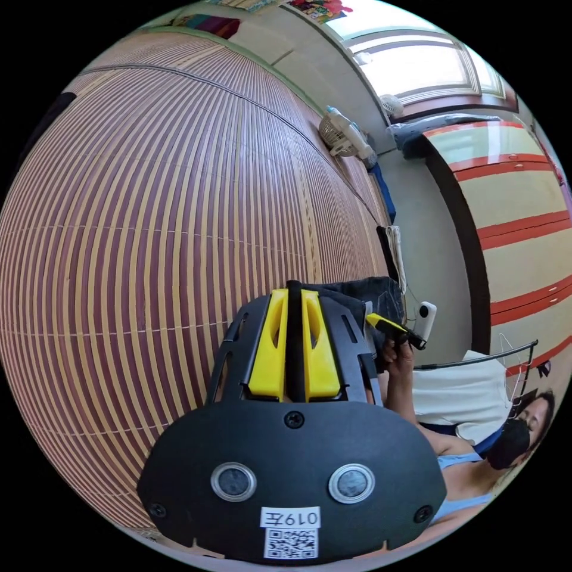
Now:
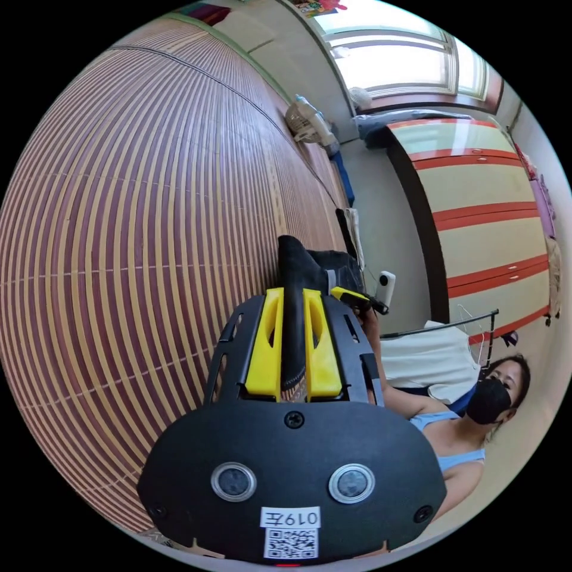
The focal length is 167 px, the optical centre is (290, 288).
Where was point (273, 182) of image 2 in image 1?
[305, 207]
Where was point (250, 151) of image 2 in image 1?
[278, 172]
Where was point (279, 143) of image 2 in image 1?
[313, 159]
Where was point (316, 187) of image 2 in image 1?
[355, 206]
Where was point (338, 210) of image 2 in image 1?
[379, 228]
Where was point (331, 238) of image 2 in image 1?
[372, 262]
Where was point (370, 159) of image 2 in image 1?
[410, 170]
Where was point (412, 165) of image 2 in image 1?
[453, 176]
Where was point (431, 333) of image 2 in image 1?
[468, 366]
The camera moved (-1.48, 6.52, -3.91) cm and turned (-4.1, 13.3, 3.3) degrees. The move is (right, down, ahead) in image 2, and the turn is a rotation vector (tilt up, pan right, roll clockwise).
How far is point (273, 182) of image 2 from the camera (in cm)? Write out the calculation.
In image 1: (305, 207)
Lens distortion: too large to triangulate
Depth ≈ 40.0 cm
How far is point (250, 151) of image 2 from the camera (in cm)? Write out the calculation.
In image 1: (278, 172)
Lens distortion: too large to triangulate
Depth ≈ 32.8 cm
